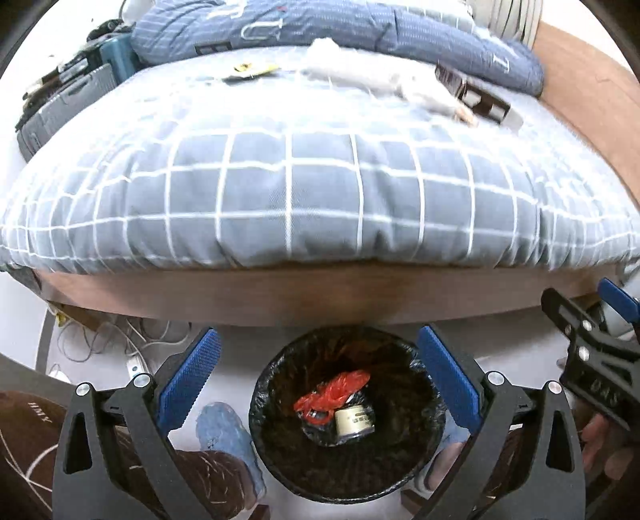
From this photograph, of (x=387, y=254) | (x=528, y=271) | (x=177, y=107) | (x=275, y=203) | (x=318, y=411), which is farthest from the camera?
(x=318, y=411)

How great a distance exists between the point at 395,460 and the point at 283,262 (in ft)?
1.214

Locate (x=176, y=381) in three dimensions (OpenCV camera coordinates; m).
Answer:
(-0.049, 0.041, 0.068)

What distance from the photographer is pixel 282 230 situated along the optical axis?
0.158m

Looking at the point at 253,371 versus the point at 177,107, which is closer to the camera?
the point at 177,107

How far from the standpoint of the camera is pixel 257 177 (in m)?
0.155

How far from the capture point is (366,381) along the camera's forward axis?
1.504ft

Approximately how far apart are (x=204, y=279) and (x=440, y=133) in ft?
0.887

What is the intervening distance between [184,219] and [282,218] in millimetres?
74

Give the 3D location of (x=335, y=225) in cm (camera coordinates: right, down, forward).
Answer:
(1.2, -2.5, 16.1)

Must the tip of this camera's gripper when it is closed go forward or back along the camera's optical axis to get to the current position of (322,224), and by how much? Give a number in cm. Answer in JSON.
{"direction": "forward", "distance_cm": 2.9}

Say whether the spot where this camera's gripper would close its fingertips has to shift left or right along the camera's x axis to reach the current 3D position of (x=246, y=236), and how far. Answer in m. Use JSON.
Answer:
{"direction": "left", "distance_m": 0.047}

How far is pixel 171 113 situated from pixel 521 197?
0.370 meters

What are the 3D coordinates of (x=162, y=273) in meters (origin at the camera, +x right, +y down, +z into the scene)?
(-0.168, 0.011, 0.229)

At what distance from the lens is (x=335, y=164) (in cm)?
15.9

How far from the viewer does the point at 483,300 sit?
0.314 meters

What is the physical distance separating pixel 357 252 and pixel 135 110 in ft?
1.258

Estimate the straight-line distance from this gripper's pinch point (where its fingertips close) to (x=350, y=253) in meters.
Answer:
0.066

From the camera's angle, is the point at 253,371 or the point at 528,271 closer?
the point at 528,271

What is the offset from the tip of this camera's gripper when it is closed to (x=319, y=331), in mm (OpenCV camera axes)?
(2, 67, 224)

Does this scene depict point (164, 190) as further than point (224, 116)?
No

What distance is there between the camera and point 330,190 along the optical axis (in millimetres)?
157

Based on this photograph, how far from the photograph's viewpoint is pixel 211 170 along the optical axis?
0.511ft

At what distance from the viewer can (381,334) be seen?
0.356 metres

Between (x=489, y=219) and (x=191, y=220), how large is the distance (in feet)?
0.757

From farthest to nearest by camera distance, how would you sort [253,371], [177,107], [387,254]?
1. [253,371]
2. [177,107]
3. [387,254]

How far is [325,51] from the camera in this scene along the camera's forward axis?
0.282m
